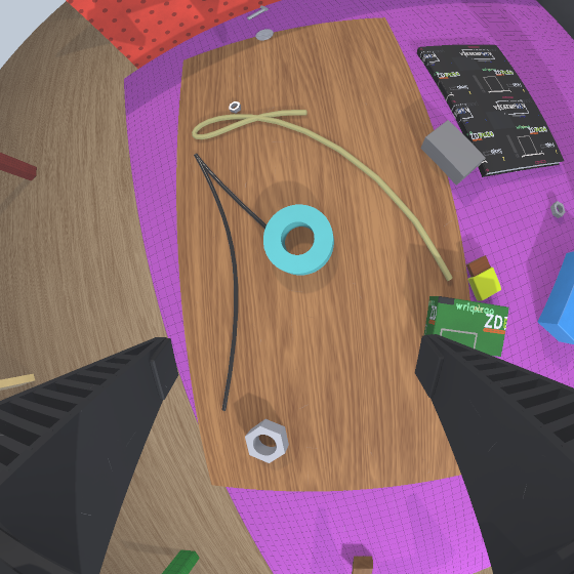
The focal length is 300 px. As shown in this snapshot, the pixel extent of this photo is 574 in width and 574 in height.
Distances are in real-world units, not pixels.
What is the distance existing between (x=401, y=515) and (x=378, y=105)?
473 millimetres

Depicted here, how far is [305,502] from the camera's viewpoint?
28.2 cm

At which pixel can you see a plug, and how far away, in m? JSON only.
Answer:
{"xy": [483, 279], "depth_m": 0.242}

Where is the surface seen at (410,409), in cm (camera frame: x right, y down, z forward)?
(12.4, 12.3, 26.5)

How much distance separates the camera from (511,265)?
0.250 metres

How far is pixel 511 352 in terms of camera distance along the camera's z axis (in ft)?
0.807

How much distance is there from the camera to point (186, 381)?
0.317 meters

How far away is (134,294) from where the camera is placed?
1.142m

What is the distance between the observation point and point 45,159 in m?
1.373

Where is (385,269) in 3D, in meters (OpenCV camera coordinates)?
(0.095, -0.017, 0.277)

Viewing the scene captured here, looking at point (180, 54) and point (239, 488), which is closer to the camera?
point (239, 488)

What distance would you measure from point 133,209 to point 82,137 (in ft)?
2.430

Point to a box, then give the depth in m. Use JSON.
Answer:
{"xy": [468, 323], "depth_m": 0.229}

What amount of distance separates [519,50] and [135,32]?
0.649m

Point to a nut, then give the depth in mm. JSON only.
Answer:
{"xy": [263, 449], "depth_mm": 285}

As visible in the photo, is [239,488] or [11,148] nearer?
[239,488]

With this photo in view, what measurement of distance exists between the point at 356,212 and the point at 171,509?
1.526 meters

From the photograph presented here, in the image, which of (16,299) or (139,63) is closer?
(139,63)

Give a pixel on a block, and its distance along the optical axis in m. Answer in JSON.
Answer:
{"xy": [452, 152], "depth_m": 0.242}

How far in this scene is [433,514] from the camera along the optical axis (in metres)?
0.251

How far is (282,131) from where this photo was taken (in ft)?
1.000
